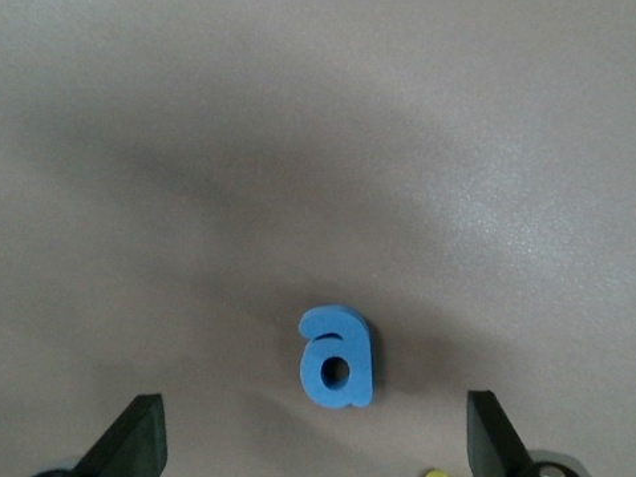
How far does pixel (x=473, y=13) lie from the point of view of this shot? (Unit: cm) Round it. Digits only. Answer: 16
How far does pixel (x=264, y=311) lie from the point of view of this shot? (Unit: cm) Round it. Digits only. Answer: 18
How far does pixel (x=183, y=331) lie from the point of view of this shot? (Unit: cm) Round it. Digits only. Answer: 18
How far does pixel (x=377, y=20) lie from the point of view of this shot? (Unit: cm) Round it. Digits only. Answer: 16
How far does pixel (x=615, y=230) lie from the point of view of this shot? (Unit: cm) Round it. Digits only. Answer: 16
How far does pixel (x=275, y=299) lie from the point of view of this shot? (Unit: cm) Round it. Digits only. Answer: 18
